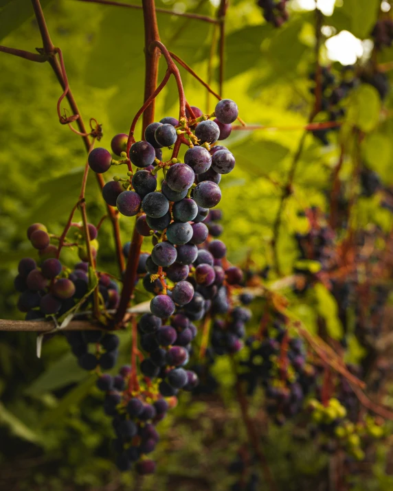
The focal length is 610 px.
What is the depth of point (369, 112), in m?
0.586
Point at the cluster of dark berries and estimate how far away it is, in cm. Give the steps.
Pixel: (132, 419)
Edges: (121, 367), (143, 473)
Size in the image = √((143 - 121)² + (473 - 367)²) = 108 px
Physical size ≈ 7.5 cm
Distance = focal length · physical size / size in the image = 610 · 7.5 / 108 = 42.4 cm
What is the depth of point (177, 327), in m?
0.384
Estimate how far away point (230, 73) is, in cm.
54.3
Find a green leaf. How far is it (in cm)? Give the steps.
Pixel: (57, 376)
Edges: (26, 393), (77, 364)
Size in the image = √((77 - 26)² + (393 - 364)²) = 59 px
Physical size ≈ 5.0 cm
Distance = focal length · physical size / size in the image = 610 · 5.0 / 59 = 51.7 cm
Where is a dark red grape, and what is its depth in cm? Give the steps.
Pixel: (180, 177)
Edges: (172, 190), (187, 165)
Size in the image = √((187 - 172)² + (190 - 165)²) = 29 px
Physical size ≈ 1.4 cm
Distance = focal length · physical size / size in the image = 610 · 1.4 / 29 = 29.4 cm
